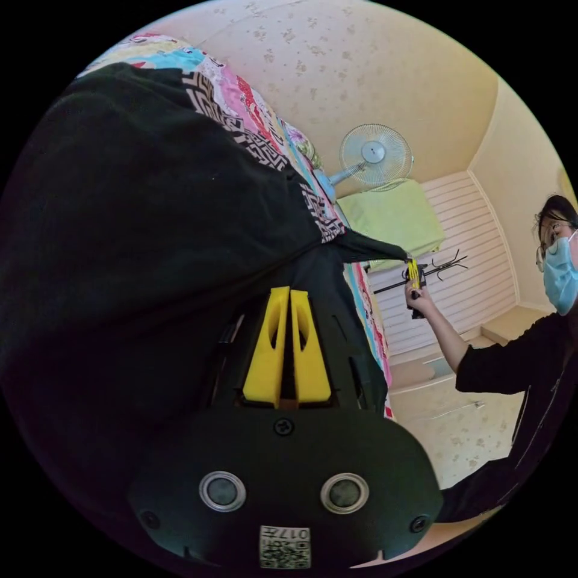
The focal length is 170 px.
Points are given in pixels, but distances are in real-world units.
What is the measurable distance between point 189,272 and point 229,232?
4.7 centimetres

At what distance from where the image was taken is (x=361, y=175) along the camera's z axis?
885mm

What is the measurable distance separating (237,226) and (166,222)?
5.5 centimetres

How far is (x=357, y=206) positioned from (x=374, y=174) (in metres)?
1.054

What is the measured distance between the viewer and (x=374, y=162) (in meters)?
0.768

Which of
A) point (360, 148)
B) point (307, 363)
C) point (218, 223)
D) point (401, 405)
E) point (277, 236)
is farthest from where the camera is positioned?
point (401, 405)

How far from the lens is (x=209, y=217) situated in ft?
0.320

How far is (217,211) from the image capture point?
104mm

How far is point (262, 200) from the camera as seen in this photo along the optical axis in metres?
0.145

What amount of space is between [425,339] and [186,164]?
2.920m

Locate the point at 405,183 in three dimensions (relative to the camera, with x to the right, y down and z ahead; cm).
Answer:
(149.4, -145.9, 162.5)

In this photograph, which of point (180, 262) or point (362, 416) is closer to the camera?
point (362, 416)

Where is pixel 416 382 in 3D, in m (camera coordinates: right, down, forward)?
(1.466, 1.007, 1.501)

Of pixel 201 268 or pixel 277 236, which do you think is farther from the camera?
pixel 277 236

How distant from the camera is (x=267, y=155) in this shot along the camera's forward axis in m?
0.211

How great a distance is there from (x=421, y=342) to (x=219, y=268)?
9.396 ft

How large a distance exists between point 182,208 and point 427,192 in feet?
9.967

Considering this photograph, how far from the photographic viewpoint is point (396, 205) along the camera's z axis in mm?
1674

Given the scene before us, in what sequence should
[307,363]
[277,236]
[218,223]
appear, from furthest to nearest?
[277,236] > [218,223] > [307,363]

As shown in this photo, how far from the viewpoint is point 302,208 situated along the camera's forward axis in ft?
0.766

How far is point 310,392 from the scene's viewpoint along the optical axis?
6.2 centimetres

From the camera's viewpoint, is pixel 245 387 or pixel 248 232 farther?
pixel 248 232

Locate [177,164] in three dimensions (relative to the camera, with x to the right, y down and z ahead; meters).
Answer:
(-0.077, -0.088, 0.078)
